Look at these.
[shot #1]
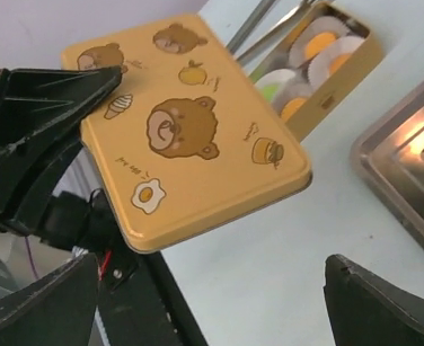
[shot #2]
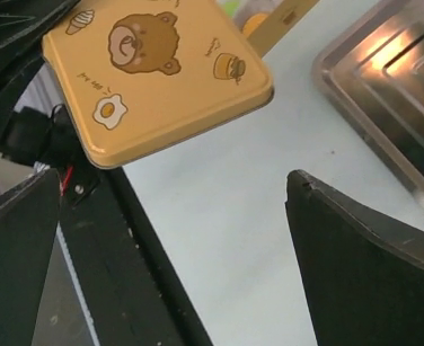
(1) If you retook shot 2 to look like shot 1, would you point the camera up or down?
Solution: Up.
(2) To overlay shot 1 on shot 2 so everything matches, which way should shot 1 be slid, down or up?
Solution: Up.
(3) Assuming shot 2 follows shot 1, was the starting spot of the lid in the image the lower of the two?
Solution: Yes.
